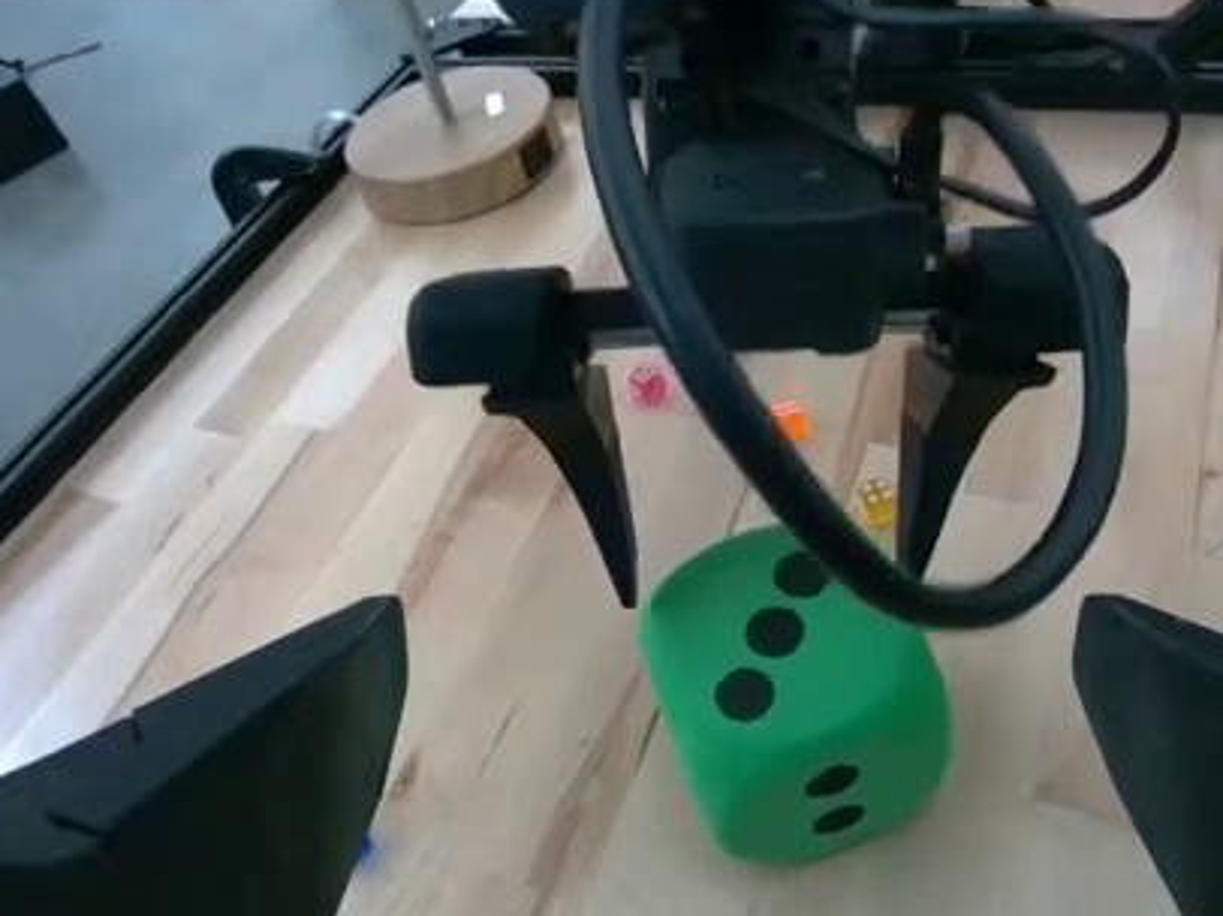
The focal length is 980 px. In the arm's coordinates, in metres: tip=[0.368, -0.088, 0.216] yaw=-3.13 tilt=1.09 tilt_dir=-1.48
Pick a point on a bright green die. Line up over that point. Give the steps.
Bright green die: pixel (793, 700)
Spot straight below the gripper: below the image
Error right in the image ≈ 0.002 m
Error up in the image ≈ 0.074 m
Image right, in the arm's axes = (cos(yaw), sin(yaw)) = (cos(-3.13), sin(-3.13)) = (-1.000, -0.012)
Image up, in the arm's axes = (-sin(yaw), cos(yaw)) = (0.012, -1.000)
Move = error right × image right + error up × image up = 0.002 × (-1.000, -0.012) + 0.074 × (0.012, -1.000) = (-0.001, -0.074) m
Target = tip + move = (0.368, -0.088) + (-0.001, -0.074) = (0.367, -0.162) m
Length of the move = √((-0.001)² + (-0.074)²) = 0.074 m
Lined up to begin with (within 0.02 m)? 0.074 ≥ 0.02, so no
